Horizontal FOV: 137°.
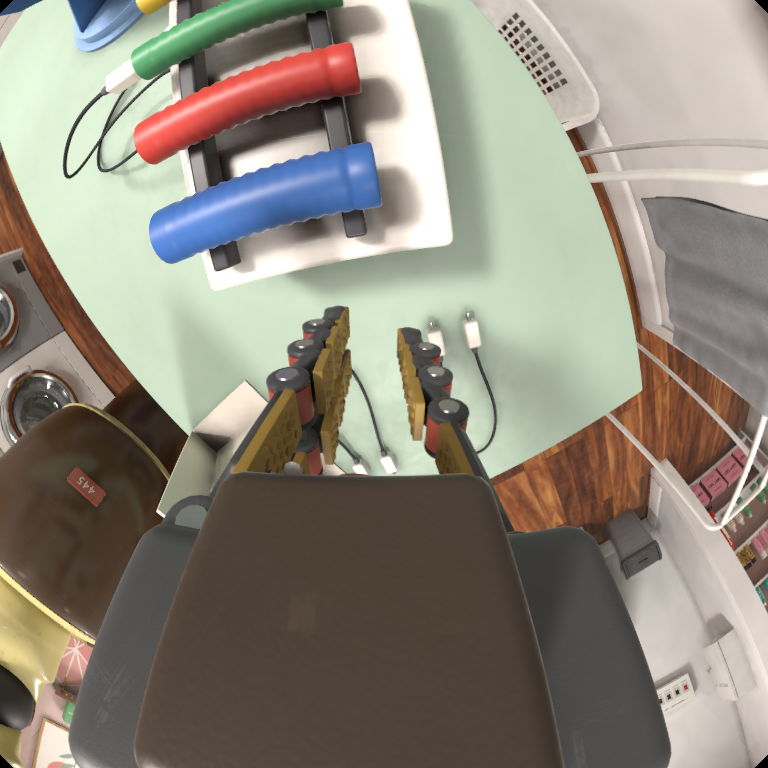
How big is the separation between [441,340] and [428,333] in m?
0.016

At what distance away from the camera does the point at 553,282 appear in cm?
31.0

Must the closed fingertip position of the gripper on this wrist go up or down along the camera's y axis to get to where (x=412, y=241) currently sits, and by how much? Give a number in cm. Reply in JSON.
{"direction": "up", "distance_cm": 7.4}

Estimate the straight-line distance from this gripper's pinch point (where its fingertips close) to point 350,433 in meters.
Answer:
0.255

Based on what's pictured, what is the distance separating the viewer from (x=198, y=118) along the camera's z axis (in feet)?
0.348

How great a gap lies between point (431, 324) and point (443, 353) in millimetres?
34

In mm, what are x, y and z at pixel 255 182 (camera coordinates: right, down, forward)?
(-62, -97, 126)

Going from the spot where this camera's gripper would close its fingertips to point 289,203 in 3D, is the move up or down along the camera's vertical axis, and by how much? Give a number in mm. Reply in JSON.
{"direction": "up", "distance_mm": 72}

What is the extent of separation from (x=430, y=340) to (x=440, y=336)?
0.011 metres

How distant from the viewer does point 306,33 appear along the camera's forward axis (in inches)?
4.31

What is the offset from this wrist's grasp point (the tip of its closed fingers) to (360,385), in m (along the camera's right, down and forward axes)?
(-0.021, 0.016, 0.200)

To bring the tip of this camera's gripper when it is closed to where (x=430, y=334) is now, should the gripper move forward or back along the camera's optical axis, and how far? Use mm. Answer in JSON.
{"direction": "forward", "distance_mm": 159}

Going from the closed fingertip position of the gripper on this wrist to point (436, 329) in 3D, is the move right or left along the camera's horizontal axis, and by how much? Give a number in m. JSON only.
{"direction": "right", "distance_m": 0.060}

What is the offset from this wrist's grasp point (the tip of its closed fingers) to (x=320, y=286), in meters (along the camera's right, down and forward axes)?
(-0.059, -0.086, 0.147)

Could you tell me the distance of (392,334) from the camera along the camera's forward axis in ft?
1.124

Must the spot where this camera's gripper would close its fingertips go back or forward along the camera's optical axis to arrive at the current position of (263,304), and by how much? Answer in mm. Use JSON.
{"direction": "forward", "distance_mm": 155}

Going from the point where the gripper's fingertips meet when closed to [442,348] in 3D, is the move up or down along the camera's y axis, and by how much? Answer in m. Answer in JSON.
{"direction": "up", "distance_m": 0.023}

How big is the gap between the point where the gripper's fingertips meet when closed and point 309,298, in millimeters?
185

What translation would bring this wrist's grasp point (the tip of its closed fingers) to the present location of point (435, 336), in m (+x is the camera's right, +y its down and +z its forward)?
(0.059, -0.035, 0.160)

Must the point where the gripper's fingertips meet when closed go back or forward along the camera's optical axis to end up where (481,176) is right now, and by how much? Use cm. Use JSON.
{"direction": "forward", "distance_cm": 9.0}
